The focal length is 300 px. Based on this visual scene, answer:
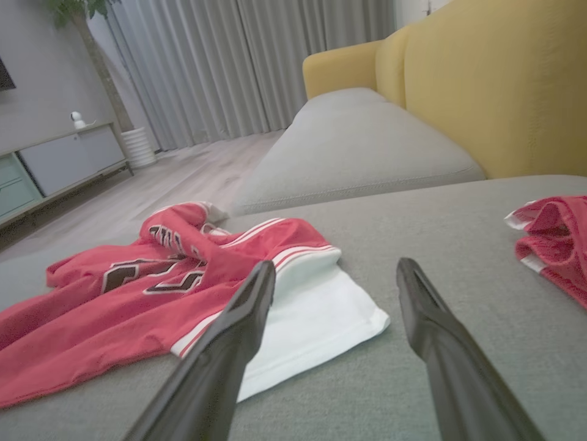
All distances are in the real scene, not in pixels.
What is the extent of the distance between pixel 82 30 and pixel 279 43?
174.8 cm

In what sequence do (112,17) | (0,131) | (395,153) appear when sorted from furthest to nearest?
1. (112,17)
2. (0,131)
3. (395,153)

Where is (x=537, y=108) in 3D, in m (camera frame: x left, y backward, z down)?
(-0.402, -0.461, -0.188)

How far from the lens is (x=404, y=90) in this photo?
60.26 inches

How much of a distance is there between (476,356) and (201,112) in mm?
4062

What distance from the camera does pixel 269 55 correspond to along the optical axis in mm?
3378

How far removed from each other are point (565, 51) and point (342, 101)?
1.355 meters

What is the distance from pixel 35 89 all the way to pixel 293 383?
3232 mm

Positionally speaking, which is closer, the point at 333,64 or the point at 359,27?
the point at 333,64

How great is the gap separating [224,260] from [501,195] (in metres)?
0.340

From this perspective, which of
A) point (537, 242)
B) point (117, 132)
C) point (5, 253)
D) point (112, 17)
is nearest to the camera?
point (537, 242)

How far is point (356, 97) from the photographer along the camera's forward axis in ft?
5.855

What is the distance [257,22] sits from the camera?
3.262 m

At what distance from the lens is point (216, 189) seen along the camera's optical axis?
6.606 feet

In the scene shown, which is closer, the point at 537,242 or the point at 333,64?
the point at 537,242

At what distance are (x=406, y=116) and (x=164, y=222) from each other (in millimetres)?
960

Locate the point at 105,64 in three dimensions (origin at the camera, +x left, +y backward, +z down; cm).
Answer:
(177.7, -316.9, -147.6)

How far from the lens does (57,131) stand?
2.630 metres

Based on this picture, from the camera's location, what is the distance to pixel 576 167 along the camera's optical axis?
0.461m

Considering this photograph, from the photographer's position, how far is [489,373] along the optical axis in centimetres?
5.6

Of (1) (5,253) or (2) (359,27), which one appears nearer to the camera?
(1) (5,253)

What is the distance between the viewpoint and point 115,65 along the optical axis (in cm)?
345.8

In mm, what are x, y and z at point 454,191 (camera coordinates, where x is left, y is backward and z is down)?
(-224, -402, -41)
